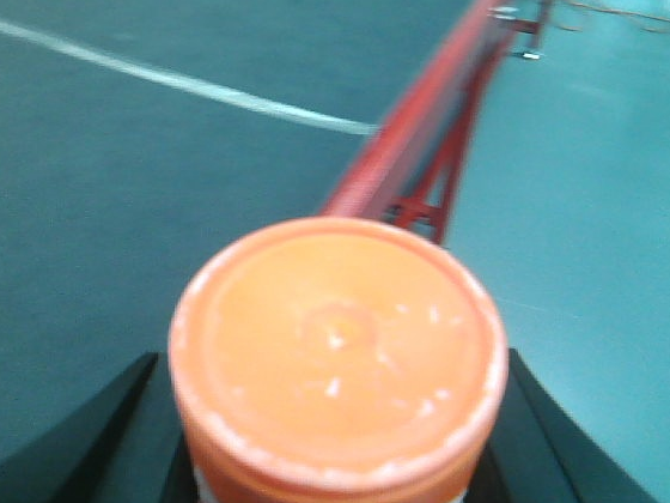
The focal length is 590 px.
measured depth of the spot at x=230, y=163: 644 millimeters
measured depth of the spot at x=515, y=185: 1814 millimeters
measured depth of the spot at x=266, y=284: 95 millimeters
measured depth of the spot at x=80, y=437: 85 millimeters
measured depth of the spot at x=178, y=252: 541 millimeters
